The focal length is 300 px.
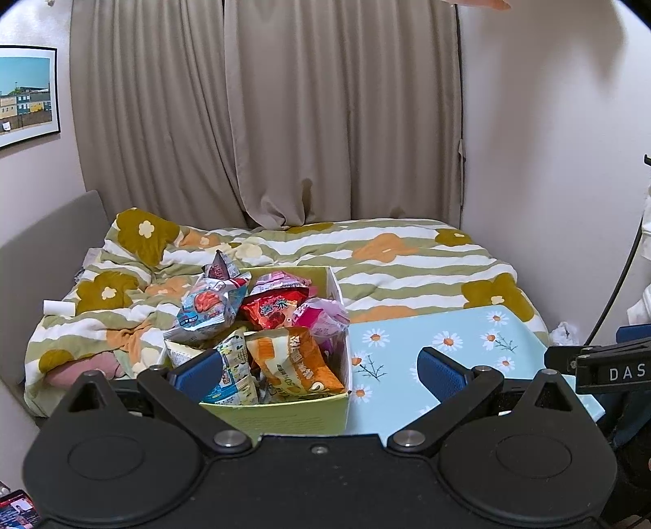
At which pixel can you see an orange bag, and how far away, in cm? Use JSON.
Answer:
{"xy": [297, 358], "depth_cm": 32.3}

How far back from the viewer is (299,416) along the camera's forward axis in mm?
329

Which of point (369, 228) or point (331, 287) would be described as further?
point (369, 228)

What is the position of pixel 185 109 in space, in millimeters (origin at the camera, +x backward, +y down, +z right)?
(-1238, -873, -685)

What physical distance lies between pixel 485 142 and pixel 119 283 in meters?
1.777

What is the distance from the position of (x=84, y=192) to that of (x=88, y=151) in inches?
9.47

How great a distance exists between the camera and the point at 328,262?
120.2 cm

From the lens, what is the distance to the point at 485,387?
3.20 inches

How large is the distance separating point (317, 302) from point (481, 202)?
4.543ft

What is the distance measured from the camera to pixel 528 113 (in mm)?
879

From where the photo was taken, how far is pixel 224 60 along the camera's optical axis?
1.097 m

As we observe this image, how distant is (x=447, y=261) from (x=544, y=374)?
3.828 ft

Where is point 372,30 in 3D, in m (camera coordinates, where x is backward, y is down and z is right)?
(-1.122, -1.274, 0.257)

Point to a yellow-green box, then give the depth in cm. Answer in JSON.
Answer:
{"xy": [285, 411], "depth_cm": 31.9}

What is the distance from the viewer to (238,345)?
0.345 metres

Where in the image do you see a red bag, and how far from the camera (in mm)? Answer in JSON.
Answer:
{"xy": [272, 311], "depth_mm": 412}

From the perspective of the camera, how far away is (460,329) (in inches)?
22.32

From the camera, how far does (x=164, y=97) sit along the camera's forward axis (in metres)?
1.193

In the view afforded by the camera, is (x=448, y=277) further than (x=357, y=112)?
No
